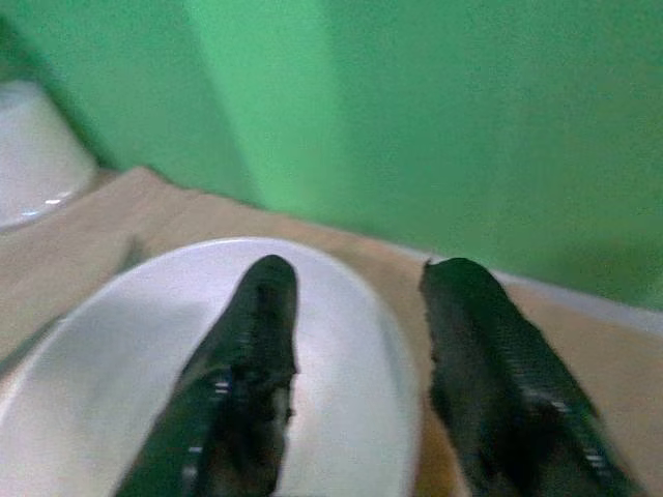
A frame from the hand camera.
* **the surface at x=357, y=74 compared to the surface at x=354, y=221, nearer:** The surface at x=357, y=74
* **the surface at x=277, y=437 compared to the surface at x=190, y=33, nearer:** The surface at x=277, y=437
* **the surface at x=427, y=119 compared to the surface at x=361, y=189, nearer:** The surface at x=427, y=119
* **Distance (the surface at x=354, y=221, the surface at x=357, y=74):** 10.0 centimetres
* **est. distance the surface at x=190, y=33 to the surface at x=478, y=210:** 18.1 centimetres
* **sensor-to-surface at x=478, y=210 distance:** 21.0 centimetres
* **true distance the surface at x=361, y=189 to the surface at x=427, y=119:** 6.6 centimetres
